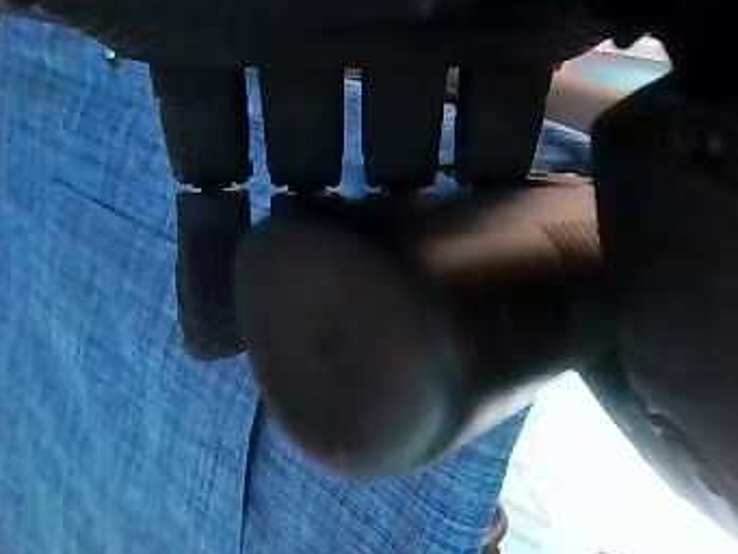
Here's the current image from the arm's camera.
Would you say the surface at (159, 232) or the surface at (635, 403) is farther from the camera? Probably the surface at (159, 232).
Is distance camera to the surface at (654, 332) smaller than 4 centimeters? Yes or no? No.
How far does the camera sit from the surface at (310, 247), in centimeters? 9.3 centimeters.
How far is the surface at (520, 245) from where the picture was taken, in centimeters? It's roughly 9.1 centimeters from the lens.
If I'm looking through this camera, how far away is the surface at (630, 401), in centimeters? I'd estimate 8.7 centimeters.
